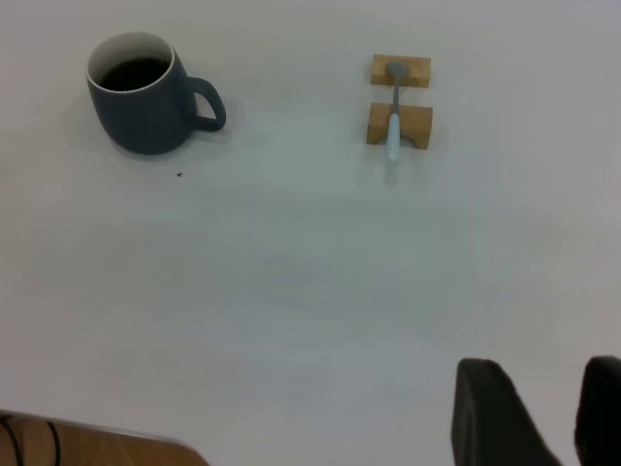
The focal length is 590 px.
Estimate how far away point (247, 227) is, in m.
0.540
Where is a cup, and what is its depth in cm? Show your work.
Position in the image: (149, 118)
Opposite edges: (128, 33), (175, 146)
Apparent span = √((175 − 128)² + (146 − 33)²) = 122 px
Physical span ≈ 11.2 cm
Distance from the camera = focal length × physical span / apparent span = 590 × 11.2 / 122 = 54.2 cm
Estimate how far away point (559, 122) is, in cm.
59.3
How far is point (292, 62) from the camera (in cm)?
64.2
